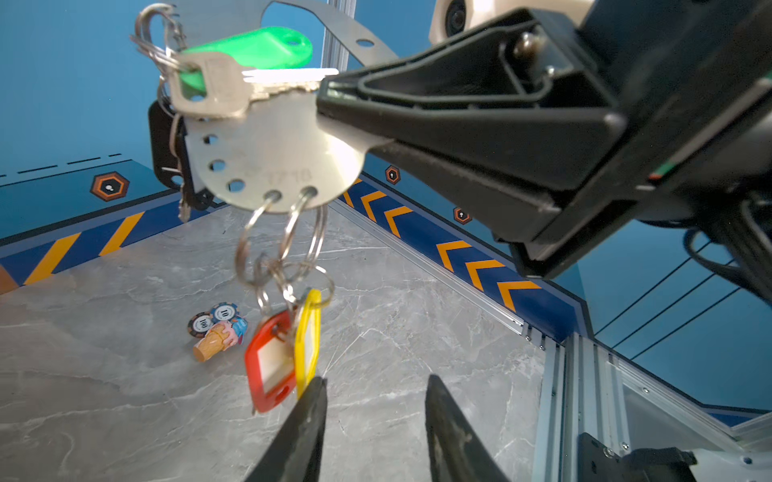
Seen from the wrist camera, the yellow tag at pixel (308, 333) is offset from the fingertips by 2 cm left.
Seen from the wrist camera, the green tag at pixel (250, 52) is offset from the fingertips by 4 cm left.
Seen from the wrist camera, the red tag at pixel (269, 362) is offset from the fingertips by 3 cm left.
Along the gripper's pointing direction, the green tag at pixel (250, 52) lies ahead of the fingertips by 5 cm.
